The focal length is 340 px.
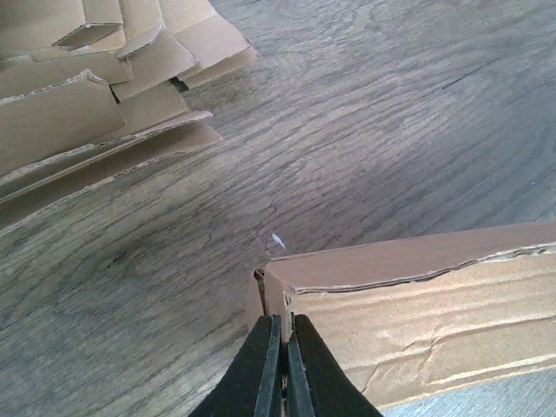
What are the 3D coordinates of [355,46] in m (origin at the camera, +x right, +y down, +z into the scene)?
(0.061, -0.136, 0.278)

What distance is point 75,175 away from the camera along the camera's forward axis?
0.541ft

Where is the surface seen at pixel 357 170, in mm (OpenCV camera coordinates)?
(54, -29, 240)

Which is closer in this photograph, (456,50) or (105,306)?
(105,306)

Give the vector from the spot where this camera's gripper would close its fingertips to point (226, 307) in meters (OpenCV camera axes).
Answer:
(-0.033, 0.021, 0.102)

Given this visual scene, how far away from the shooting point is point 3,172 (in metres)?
0.177

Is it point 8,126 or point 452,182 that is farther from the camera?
point 452,182

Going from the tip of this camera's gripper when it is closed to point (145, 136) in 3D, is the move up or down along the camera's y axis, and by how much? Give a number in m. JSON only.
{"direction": "up", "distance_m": 0.071}

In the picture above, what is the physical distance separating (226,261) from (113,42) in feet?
0.507

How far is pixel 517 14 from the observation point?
32.1cm

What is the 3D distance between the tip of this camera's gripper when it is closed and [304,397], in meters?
0.038

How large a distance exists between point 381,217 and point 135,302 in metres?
0.163

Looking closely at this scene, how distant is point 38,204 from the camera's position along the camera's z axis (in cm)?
15.5

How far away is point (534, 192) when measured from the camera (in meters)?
0.256

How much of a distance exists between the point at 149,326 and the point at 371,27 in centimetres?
28.5

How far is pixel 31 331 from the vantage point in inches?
7.05

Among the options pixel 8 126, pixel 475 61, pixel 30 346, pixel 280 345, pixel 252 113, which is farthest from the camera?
pixel 475 61

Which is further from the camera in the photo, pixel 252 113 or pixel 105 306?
pixel 252 113

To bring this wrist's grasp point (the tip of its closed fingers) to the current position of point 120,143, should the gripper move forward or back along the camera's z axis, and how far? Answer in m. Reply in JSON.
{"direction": "forward", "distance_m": 0.069}

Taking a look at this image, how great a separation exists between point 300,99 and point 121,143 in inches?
5.39

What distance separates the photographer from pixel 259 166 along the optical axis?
0.230m

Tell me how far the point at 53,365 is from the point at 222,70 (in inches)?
7.78

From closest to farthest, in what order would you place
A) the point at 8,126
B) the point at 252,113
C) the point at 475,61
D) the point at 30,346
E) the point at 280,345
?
1. the point at 280,345
2. the point at 8,126
3. the point at 30,346
4. the point at 252,113
5. the point at 475,61

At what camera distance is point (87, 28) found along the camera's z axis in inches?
7.71

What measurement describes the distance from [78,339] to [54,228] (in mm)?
66

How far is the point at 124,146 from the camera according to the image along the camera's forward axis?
171 millimetres

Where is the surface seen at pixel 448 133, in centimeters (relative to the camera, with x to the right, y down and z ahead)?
(13.0, -6.1, 26.3)
